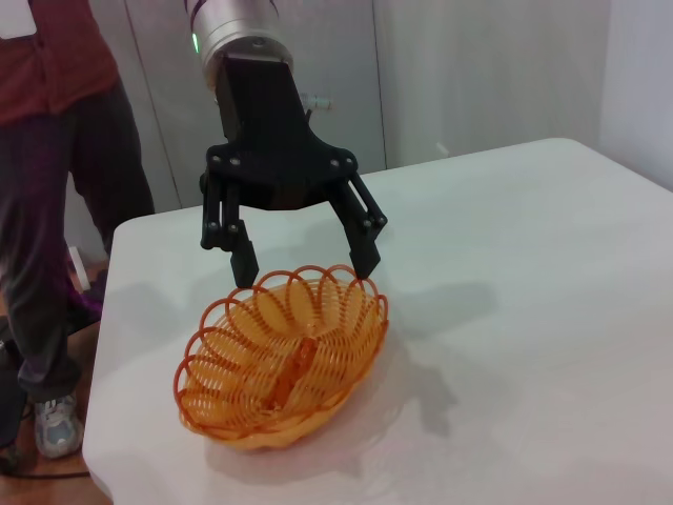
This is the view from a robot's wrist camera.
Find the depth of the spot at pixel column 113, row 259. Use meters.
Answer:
Maybe 0.678 m.
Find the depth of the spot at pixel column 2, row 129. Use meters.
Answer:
Maybe 1.224 m.
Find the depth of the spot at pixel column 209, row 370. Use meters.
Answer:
Maybe 0.463 m.
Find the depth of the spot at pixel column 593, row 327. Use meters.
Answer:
Maybe 0.512 m.
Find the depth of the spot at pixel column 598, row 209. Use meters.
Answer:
Maybe 0.686 m.
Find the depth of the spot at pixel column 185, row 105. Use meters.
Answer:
Maybe 2.139 m.
